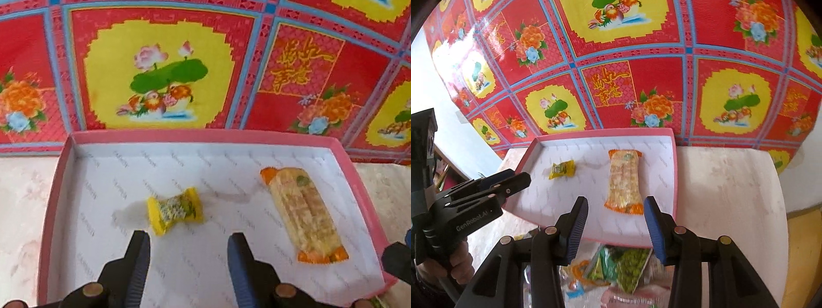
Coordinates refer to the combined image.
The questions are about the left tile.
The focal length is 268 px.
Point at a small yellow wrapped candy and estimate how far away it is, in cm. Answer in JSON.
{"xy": [174, 211], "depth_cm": 20.0}
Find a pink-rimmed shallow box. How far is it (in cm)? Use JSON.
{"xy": [47, 235], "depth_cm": 16.6}
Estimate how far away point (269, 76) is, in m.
0.203
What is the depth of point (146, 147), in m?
0.248
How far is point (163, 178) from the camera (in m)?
0.242
